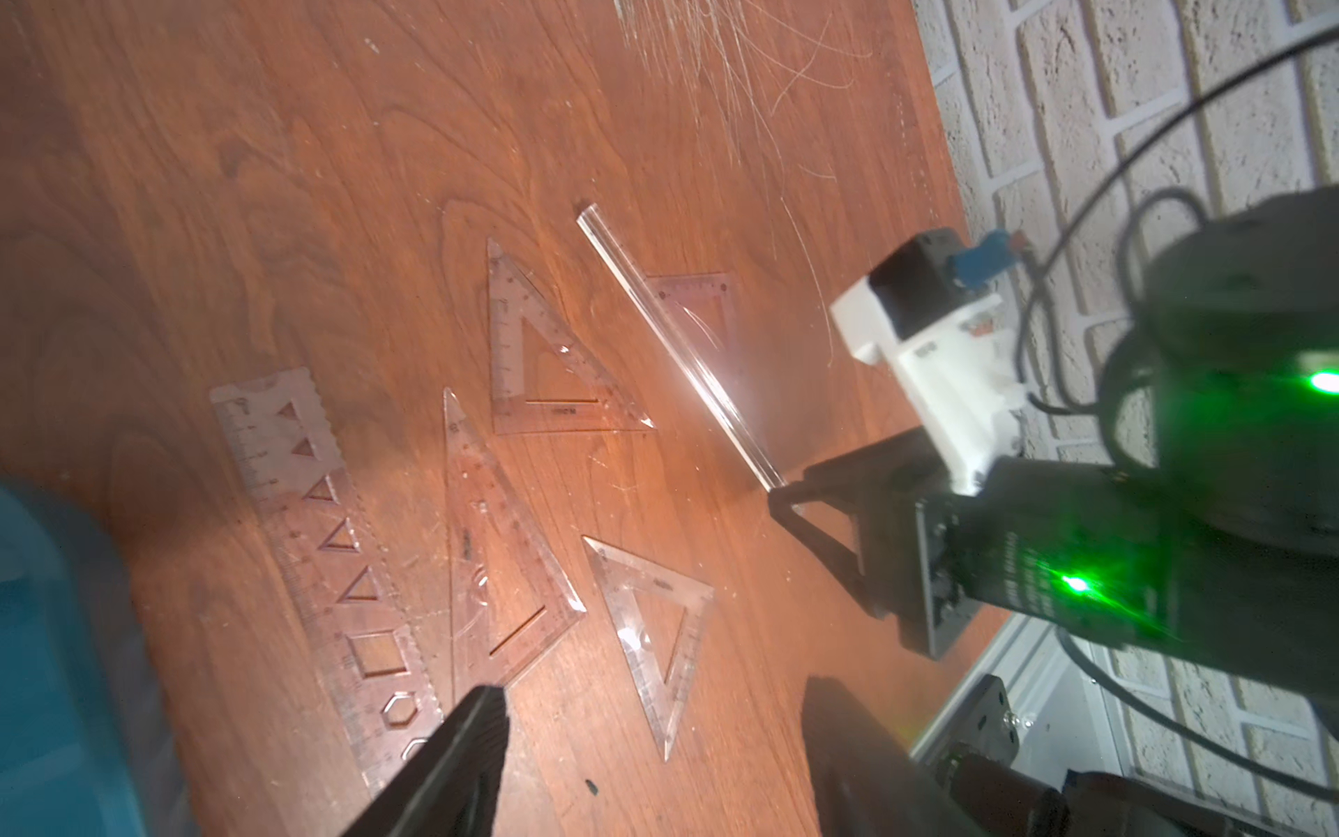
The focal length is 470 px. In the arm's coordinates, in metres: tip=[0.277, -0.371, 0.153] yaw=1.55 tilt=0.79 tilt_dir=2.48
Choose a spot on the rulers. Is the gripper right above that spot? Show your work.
Rulers: at (500, 552)
Spot straight below the gripper: (504, 583)
Gap right in the image ≈ -0.002 m
Gap up in the image ≈ 0.013 m
Image right, in the arm's axes = (cos(yaw), sin(yaw)) = (cos(1.55), sin(1.55)) = (0.021, 1.000)
Image up, in the arm's axes = (-sin(yaw), cos(yaw)) = (-1.000, 0.021)
Move = gap right · image right + gap up · image up = -0.002 · (0.021, 1.000) + 0.013 · (-1.000, 0.021) = (-0.013, -0.002) m
New position = tip + move = (0.277, -0.371) + (-0.013, -0.002) = (0.264, -0.373) m
Length of the move = √((-0.013)² + (-0.002)²) = 0.013 m
Lined up (within 0.02 m)? 0.013 < 0.02, so yes
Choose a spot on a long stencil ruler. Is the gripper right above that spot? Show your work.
Long stencil ruler: at (320, 552)
Spot straight below the gripper: (504, 583)
Gap right in the image ≈ -0.069 m
Gap up in the image ≈ 0.018 m
Image right, in the arm's axes = (cos(yaw), sin(yaw)) = (cos(1.55), sin(1.55)) = (0.021, 1.000)
Image up, in the arm's axes = (-sin(yaw), cos(yaw)) = (-1.000, 0.021)
Move = gap right · image right + gap up · image up = -0.069 · (0.021, 1.000) + 0.018 · (-1.000, 0.021) = (-0.019, -0.069) m
New position = tip + move = (0.277, -0.371) + (-0.019, -0.069) = (0.258, -0.440) m
Length of the move = √((-0.019)² + (-0.069)²) = 0.072 m
Lined up (within 0.02 m)? 0.072 ≥ 0.02, so no
